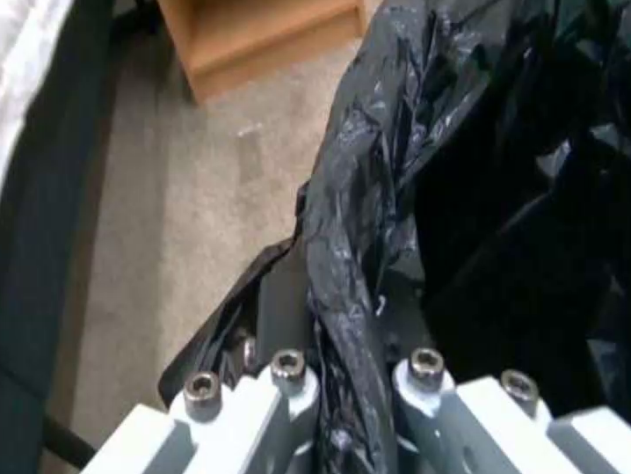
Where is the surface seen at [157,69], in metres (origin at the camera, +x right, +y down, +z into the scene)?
(-0.410, -0.326, 1.097)

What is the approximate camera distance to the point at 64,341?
718mm

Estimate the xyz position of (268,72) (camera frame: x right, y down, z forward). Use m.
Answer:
(-0.108, -0.278, 0.974)

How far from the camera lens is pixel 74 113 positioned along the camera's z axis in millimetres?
606

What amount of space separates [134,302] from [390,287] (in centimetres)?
70.6

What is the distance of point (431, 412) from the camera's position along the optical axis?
85 millimetres

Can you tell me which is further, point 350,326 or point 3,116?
point 3,116

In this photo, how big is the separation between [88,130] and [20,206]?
221mm

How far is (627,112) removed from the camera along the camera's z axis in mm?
168

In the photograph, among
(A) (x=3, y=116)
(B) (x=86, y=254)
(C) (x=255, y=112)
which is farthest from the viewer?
(C) (x=255, y=112)

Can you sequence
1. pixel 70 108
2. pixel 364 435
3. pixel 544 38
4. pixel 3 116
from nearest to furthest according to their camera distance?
pixel 364 435 → pixel 544 38 → pixel 3 116 → pixel 70 108

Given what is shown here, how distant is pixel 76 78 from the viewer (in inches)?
24.87

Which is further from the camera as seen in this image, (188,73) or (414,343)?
(188,73)

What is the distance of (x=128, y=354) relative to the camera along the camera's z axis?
675 mm

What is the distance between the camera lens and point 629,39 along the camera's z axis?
15.8 cm

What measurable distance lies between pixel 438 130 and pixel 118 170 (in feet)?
3.052

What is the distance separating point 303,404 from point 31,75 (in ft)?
1.688

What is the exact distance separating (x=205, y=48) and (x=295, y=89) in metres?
0.223

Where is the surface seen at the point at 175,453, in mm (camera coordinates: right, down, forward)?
(-27, 31, 78)

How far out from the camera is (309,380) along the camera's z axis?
0.090 meters

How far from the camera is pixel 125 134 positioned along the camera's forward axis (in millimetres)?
988

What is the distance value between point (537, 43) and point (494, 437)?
128 mm

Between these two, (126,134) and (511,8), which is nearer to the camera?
(511,8)
